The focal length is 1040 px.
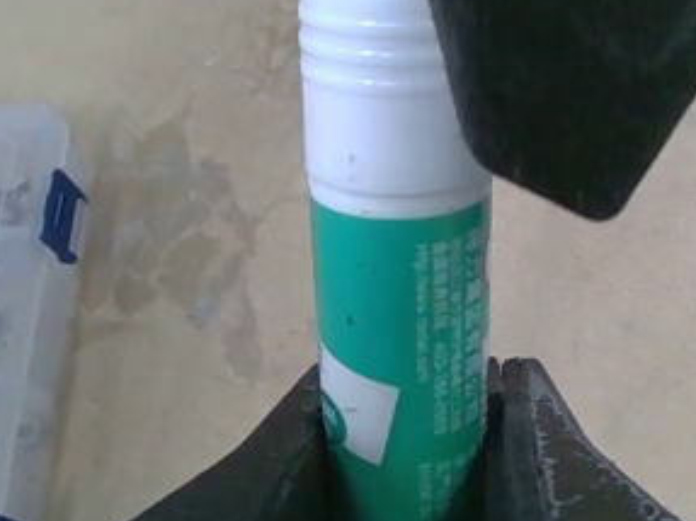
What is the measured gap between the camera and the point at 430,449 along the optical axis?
11.5cm

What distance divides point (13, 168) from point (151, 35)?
0.10 meters

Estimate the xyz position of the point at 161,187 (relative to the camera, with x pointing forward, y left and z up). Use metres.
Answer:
(0.417, 0.071, 0.029)

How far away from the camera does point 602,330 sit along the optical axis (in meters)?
0.36

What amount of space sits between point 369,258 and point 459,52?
0.103 ft

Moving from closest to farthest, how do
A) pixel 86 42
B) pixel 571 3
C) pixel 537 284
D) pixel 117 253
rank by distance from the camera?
pixel 571 3 → pixel 537 284 → pixel 117 253 → pixel 86 42

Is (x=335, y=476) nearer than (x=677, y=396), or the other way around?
(x=335, y=476)

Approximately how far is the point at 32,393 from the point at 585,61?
12.66 inches

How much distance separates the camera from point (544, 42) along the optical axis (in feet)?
0.24

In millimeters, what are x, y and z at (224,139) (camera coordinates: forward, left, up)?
(421, 48, 48)

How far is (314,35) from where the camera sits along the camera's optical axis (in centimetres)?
9.8

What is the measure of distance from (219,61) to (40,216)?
108 mm

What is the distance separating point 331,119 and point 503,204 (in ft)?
0.96

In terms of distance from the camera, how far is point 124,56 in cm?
44.7

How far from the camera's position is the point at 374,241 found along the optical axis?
104 mm

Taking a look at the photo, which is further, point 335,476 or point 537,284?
point 537,284

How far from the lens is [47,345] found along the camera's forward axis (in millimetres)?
377

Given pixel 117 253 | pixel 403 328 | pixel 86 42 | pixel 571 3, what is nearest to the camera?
pixel 571 3

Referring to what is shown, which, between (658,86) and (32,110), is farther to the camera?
(32,110)

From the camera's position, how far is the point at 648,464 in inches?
13.31

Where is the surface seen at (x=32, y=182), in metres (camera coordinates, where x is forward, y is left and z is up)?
(0.378, 0.108, 0.027)

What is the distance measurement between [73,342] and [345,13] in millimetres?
322

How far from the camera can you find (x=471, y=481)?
4.72 inches
